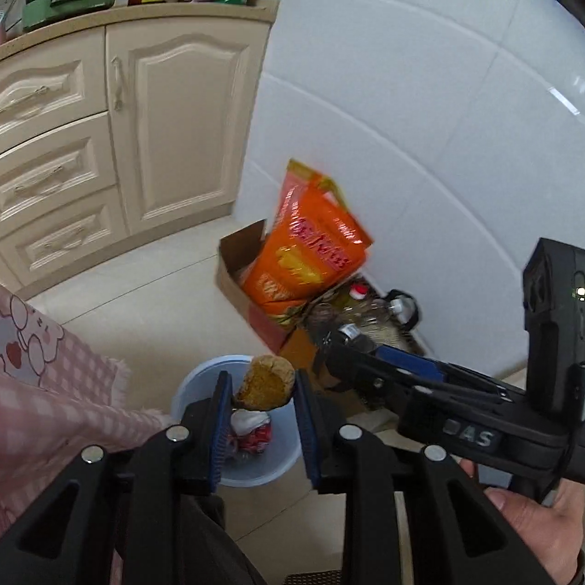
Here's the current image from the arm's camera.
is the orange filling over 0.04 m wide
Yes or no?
no
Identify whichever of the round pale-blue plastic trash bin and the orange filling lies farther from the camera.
round pale-blue plastic trash bin
